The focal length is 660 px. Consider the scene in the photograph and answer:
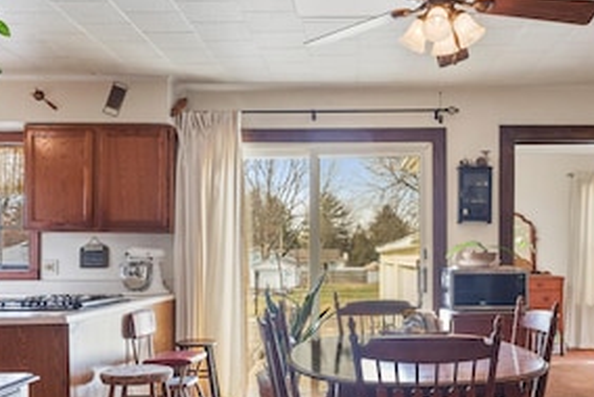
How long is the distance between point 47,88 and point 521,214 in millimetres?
5787

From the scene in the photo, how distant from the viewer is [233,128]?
17.1 feet

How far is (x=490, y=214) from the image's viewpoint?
200 inches

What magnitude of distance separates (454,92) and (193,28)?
84.8 inches

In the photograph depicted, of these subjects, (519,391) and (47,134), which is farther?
(47,134)

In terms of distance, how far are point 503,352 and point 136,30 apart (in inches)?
113

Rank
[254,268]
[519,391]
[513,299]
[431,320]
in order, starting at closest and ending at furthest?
[519,391] → [431,320] → [513,299] → [254,268]

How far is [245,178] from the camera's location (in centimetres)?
531

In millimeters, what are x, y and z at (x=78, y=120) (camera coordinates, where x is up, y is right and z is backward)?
(550, -1605, -5198)

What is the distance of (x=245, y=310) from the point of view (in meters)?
5.11

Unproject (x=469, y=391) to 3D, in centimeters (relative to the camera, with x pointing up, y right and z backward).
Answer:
(-61, 55, -199)

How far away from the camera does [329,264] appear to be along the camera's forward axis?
211 inches

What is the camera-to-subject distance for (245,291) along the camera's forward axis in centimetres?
513

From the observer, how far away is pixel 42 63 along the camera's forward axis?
494 cm

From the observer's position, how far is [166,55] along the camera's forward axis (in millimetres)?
4690

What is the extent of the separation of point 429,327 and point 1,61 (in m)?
3.52

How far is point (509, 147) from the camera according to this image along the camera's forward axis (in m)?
5.15

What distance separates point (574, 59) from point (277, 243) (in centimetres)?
260

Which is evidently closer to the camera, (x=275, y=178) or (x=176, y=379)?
(x=176, y=379)

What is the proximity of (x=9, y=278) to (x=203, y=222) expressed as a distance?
1.54 m

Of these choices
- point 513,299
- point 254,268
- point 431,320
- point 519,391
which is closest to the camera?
point 519,391

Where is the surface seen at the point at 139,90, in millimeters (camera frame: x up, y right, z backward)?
(773, -1159, -5213)
